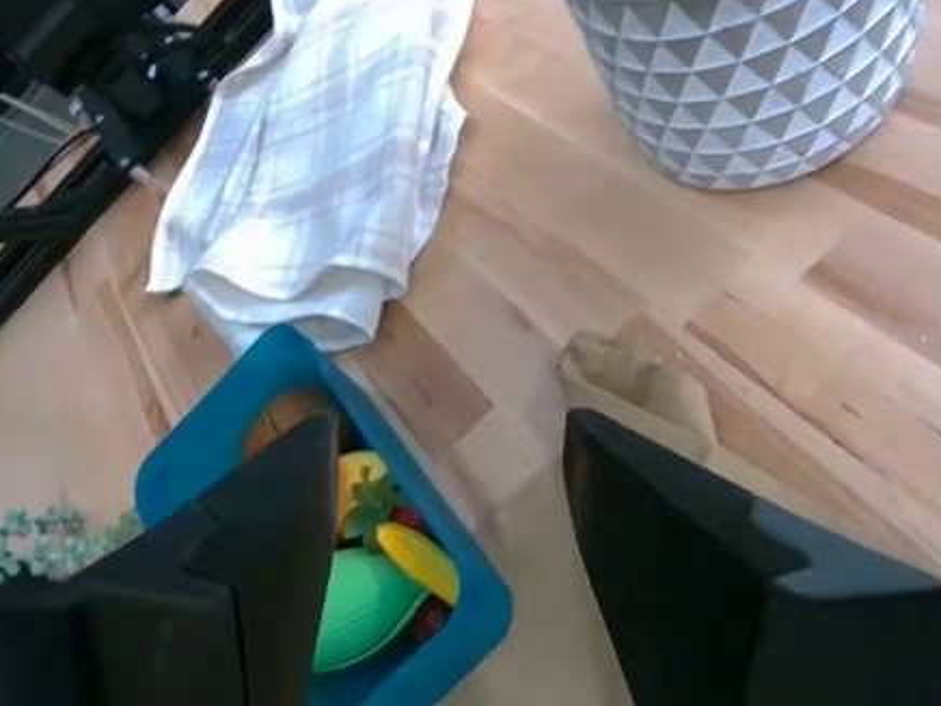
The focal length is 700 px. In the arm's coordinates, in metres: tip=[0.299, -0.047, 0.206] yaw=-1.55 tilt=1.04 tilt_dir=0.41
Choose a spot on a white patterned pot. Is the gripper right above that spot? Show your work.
White patterned pot: at (752, 68)
Spot straight below the gripper: (735, 627)
Error right in the image: about 0.066 m
Error up in the image: about 0.178 m
Image right, in the arm's axes = (cos(yaw), sin(yaw)) = (cos(-1.55), sin(-1.55)) = (0.021, -1.000)
Image up, in the arm's axes = (-sin(yaw), cos(yaw)) = (1.000, 0.021)
Move = error right * image right + error up * image up = 0.066 * (0.021, -1.000) + 0.178 * (1.000, 0.021) = (0.179, -0.062) m
Target = tip + move = (0.299, -0.047) + (0.179, -0.062) = (0.478, -0.109) m
Distance to move = sqrt(0.179^2 + (-0.062)^2) = 0.189 m
Lined up (within 0.02 m)? 0.189 >= 0.02, so no
